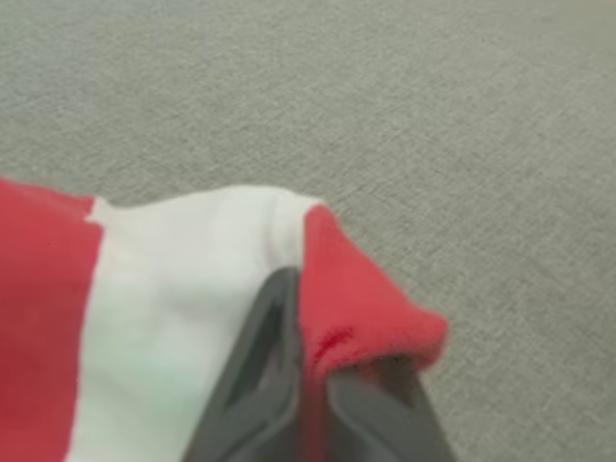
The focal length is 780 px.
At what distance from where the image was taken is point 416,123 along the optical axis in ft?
1.07

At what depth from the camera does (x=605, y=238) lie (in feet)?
0.95

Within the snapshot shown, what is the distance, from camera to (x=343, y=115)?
1.042ft

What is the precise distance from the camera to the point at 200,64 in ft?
1.09

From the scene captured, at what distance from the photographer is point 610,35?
0.46m

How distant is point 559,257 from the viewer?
273mm

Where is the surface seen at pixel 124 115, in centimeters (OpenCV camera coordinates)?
(-6.7, -4.2, 28.6)

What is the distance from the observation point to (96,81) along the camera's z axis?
0.30 metres

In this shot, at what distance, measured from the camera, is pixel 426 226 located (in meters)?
0.27

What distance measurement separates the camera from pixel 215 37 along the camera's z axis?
1.166ft

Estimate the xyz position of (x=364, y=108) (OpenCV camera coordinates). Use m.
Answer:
(0.024, -0.050, 0.326)

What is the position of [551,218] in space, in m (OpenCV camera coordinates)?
(0.091, -0.004, 0.291)
